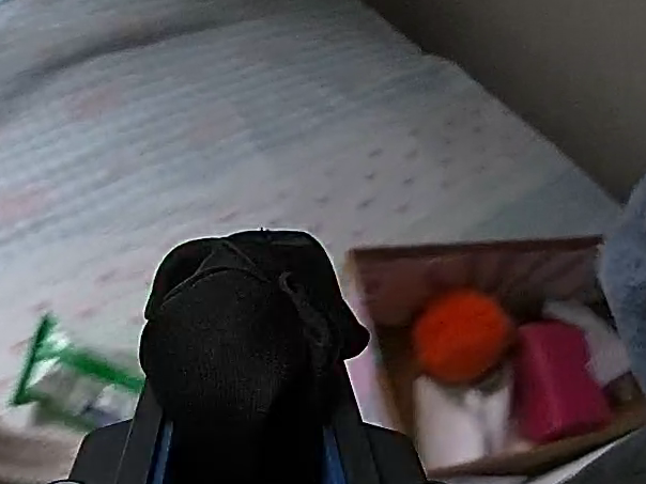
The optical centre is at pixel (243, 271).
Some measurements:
Could you estimate the x, y, z coordinates of the orange plush relative to the camera? I'd like them in inches, and the axes are x right, y down, z forward.

(6.4, 3.6, 19.2)

Can you work out the 3D position of the pink pouch relative to the camera? Please use x right, y down, z forward and give the numbers in inches.

(9.5, 5.9, 18.5)

